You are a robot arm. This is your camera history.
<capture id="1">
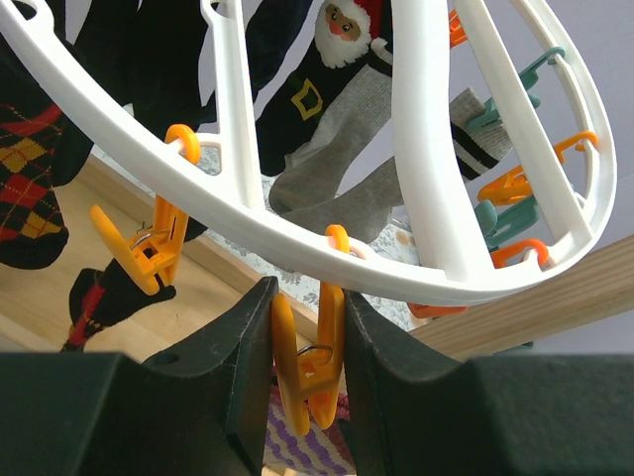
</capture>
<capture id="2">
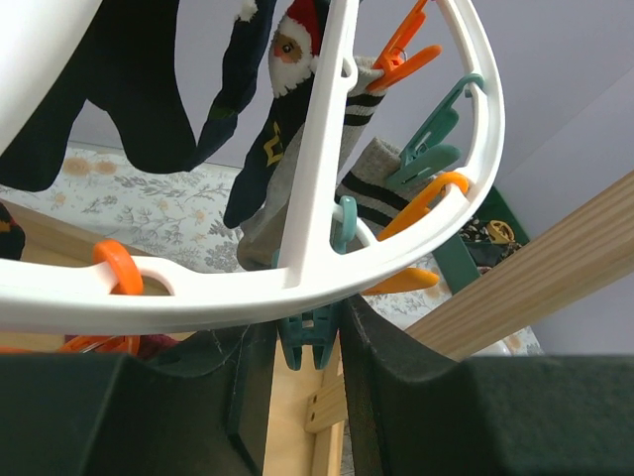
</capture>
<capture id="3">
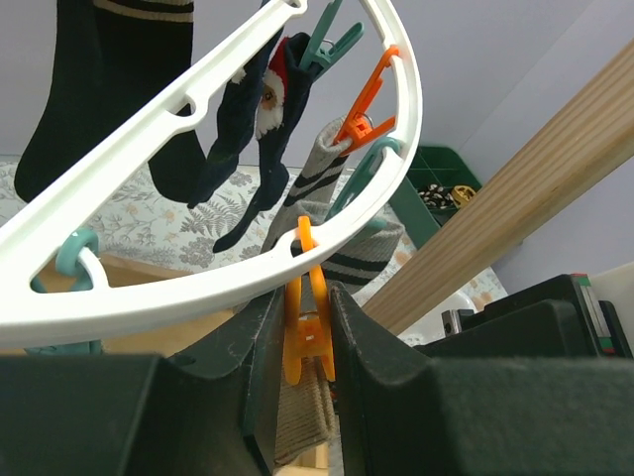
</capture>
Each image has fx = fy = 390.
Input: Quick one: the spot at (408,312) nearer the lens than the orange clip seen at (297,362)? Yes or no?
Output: no
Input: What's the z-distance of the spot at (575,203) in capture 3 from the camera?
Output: 77.0 cm
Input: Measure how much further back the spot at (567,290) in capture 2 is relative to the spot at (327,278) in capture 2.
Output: 12.9 cm
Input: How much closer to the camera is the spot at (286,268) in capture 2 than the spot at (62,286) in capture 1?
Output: 36.3 cm
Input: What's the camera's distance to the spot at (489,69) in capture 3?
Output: 80.2 cm
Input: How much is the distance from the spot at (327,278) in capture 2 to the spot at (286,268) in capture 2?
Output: 1.0 cm
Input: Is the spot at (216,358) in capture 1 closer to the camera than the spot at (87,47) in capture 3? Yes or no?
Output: yes
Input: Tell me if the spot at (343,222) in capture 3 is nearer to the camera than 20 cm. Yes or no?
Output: yes
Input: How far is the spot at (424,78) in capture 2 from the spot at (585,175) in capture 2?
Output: 41.9 cm
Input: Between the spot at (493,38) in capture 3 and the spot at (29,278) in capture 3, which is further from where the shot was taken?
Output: the spot at (493,38) in capture 3
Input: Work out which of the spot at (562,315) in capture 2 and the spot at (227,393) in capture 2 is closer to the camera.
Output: the spot at (227,393) in capture 2
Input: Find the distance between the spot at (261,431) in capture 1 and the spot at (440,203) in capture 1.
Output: 9.4 cm
